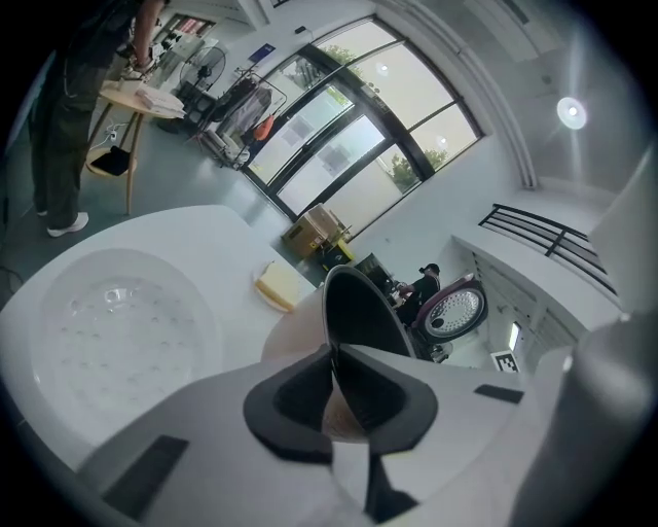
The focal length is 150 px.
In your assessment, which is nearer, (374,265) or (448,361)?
(374,265)

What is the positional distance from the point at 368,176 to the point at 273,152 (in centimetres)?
177.3

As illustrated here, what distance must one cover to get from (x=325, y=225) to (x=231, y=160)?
77.14 inches

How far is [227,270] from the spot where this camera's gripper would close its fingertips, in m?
0.293

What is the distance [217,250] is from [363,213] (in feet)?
9.399

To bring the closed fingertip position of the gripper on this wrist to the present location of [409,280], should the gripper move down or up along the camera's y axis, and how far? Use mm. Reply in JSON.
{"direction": "down", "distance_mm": 228}

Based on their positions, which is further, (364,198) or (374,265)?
(364,198)

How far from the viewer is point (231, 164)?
6.839ft

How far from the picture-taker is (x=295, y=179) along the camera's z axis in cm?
258.2

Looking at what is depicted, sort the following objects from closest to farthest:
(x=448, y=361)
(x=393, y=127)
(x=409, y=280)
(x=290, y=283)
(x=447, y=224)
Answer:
1. (x=290, y=283)
2. (x=393, y=127)
3. (x=447, y=224)
4. (x=409, y=280)
5. (x=448, y=361)

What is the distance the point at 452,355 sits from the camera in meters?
4.526

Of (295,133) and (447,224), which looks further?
(447,224)

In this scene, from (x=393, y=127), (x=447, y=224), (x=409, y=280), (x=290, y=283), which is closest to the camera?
(x=290, y=283)

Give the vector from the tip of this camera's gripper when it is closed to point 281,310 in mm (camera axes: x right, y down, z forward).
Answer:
(-123, 43, 222)

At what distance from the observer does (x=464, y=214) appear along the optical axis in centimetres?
244.9

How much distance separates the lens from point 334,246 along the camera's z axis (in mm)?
2551

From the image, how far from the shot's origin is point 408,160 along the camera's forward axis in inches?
92.48

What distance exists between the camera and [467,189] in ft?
7.397

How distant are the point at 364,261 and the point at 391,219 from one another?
94.1 centimetres

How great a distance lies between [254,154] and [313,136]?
3.698 feet

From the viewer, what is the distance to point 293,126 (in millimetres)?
2133

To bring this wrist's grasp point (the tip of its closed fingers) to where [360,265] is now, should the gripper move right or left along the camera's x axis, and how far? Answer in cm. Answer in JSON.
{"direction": "right", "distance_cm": 46.2}

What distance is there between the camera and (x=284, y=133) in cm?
218.7

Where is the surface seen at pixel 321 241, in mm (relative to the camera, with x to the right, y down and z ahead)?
(-162, -373, 2207)

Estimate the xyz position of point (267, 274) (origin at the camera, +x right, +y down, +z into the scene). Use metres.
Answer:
(-0.147, 0.016, 0.337)

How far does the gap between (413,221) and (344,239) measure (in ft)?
4.473

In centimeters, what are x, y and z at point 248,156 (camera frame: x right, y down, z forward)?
(-148.5, -194.9, 220.4)
